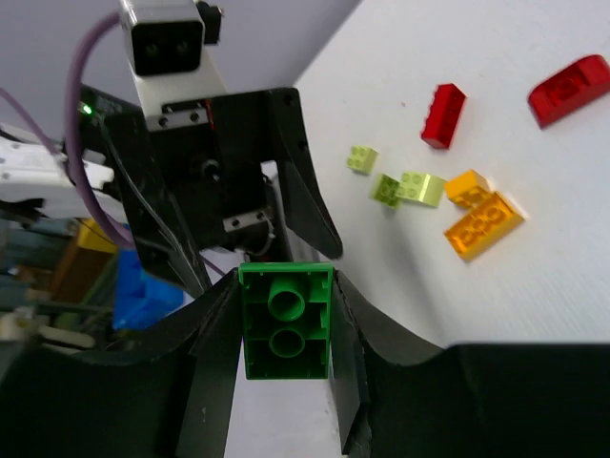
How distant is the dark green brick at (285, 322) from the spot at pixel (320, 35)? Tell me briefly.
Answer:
It comes to 68.2 centimeters.
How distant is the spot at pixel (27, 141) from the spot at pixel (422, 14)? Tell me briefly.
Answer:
It comes to 52.8 centimeters.
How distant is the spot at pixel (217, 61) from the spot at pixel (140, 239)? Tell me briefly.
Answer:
It comes to 56.8 centimeters.
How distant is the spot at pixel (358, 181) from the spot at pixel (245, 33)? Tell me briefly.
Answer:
It comes to 36.5 centimeters.
